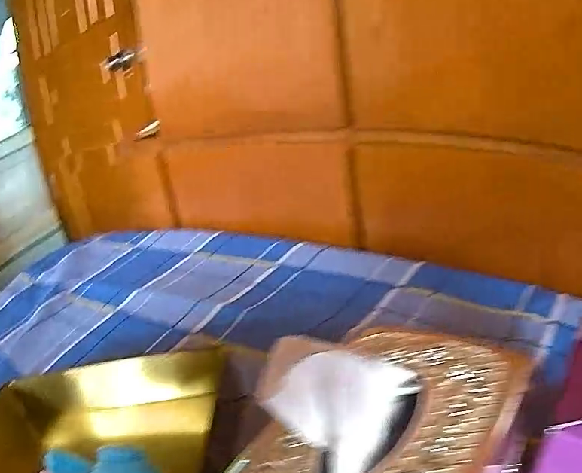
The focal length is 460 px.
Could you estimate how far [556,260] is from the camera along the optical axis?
1.457 ft

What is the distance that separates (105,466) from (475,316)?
34.0cm

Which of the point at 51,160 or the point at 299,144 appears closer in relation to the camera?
the point at 299,144

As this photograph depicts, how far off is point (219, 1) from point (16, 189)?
10.141 ft

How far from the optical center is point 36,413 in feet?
1.28

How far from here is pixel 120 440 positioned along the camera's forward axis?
349 millimetres

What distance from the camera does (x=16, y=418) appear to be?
0.38 m

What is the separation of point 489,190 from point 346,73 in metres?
0.21

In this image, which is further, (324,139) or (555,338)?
(324,139)

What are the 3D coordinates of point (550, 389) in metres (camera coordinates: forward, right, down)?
(0.304, 0.199, 0.111)

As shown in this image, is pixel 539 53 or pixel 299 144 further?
pixel 299 144

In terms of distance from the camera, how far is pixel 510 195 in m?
0.45

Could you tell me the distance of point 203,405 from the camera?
363 millimetres

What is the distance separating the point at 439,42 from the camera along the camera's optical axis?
43.7 cm

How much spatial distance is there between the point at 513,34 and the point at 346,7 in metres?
0.18

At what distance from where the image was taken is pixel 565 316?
383 mm

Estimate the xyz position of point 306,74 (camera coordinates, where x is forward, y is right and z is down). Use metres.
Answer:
(0.552, 0.011, -0.201)
